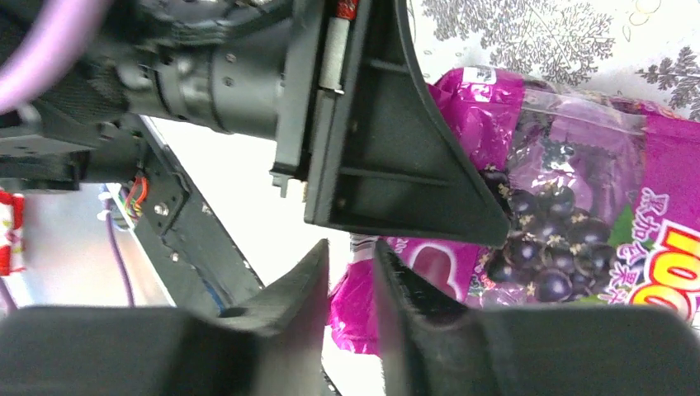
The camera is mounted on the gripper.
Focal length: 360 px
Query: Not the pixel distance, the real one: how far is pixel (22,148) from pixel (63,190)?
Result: 21.3 cm.
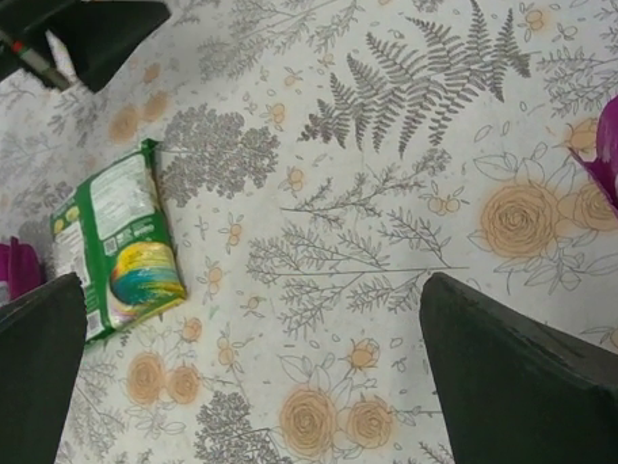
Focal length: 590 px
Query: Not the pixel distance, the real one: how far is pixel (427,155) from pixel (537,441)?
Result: 28.8 cm.
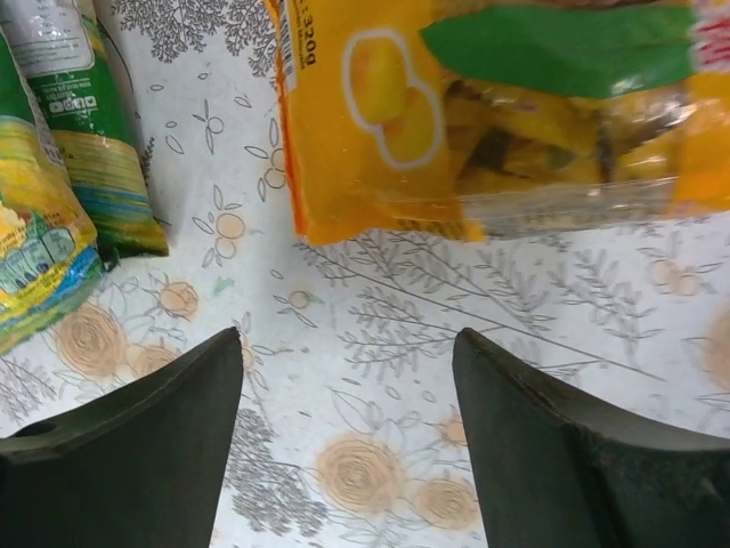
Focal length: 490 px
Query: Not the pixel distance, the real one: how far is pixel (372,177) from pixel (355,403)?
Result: 12.1 cm.
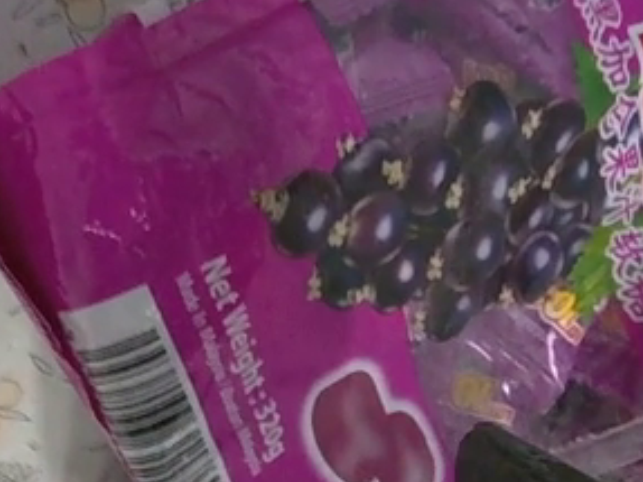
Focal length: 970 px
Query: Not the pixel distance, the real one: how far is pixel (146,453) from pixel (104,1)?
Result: 10.0 cm.
